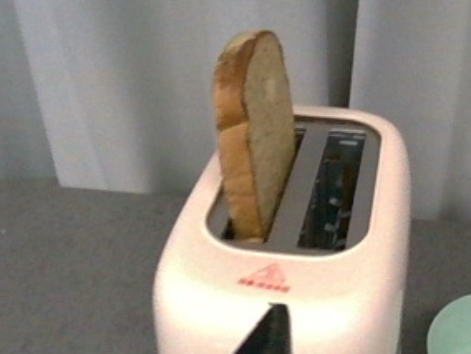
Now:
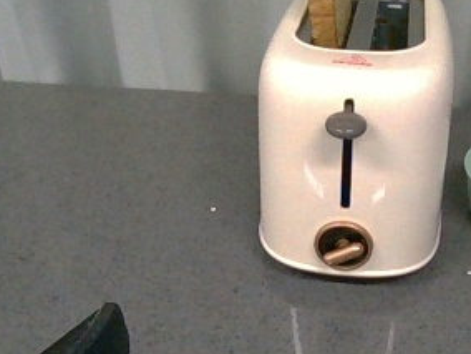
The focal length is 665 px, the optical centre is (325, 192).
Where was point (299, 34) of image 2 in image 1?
[210, 220]
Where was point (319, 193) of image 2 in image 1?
out of view
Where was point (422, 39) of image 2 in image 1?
[366, 224]
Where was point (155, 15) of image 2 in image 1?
[87, 115]
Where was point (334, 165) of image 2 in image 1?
out of view
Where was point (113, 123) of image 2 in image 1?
[37, 241]
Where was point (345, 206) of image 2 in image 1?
out of view
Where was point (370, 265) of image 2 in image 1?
out of view
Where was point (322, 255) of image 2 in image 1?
out of view
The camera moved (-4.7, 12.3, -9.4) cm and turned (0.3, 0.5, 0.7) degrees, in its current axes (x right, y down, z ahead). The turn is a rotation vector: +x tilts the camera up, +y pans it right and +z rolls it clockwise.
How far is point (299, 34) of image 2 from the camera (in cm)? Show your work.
Match in image 1: (210, 220)
Lens distortion: small
Without the rotation = (210, 220) rotated by (-0.3, -0.5, -0.7) degrees = (204, 225)
Parallax in y = 225 - 34 = 191 px
Pixels from centre = 225 - 192 = 33 px
Depth = (focal length · move down - pixels from centre · move ahead) / parallax = (665 · 12.3 - 33 · (-9.4)) / 191 = (8179.5 - (-310.2)) / 191 = 8489.7 / 191 = 44.4 cm
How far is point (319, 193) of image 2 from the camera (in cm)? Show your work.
Match in image 1: out of view, so can't triangulate
Depth ≈ 42.9 cm
